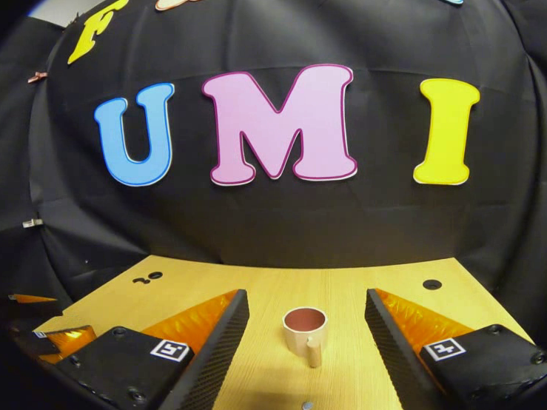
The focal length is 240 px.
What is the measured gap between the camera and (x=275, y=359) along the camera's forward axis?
35.7cm

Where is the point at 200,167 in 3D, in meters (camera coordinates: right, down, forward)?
(-0.188, -0.104, 0.578)

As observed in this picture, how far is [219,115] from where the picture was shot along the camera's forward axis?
0.52 meters

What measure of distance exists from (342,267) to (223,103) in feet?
1.94

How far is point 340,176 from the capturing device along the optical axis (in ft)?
1.73

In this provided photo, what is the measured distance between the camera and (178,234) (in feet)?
2.38

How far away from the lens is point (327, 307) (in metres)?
0.50

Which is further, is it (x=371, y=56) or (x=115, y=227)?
(x=115, y=227)

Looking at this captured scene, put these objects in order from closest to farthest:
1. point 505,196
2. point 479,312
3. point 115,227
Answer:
point 479,312 → point 505,196 → point 115,227

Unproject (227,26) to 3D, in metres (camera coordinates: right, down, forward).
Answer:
(-0.139, -0.506, 0.433)

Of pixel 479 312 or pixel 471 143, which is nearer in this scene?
pixel 479 312

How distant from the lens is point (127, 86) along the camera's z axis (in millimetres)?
517

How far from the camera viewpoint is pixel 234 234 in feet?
2.20

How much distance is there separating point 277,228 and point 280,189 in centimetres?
12.5

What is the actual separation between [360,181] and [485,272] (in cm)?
61.8

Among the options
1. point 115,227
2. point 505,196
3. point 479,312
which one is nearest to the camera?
point 479,312

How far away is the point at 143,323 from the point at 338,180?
2.066 ft

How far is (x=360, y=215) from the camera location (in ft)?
1.85

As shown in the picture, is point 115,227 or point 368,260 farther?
point 115,227

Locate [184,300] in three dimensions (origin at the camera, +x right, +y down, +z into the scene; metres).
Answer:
(-0.248, 0.294, 0.572)

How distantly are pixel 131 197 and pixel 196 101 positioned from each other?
0.41m

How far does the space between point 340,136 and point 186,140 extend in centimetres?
37.7

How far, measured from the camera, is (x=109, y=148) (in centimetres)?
58.9
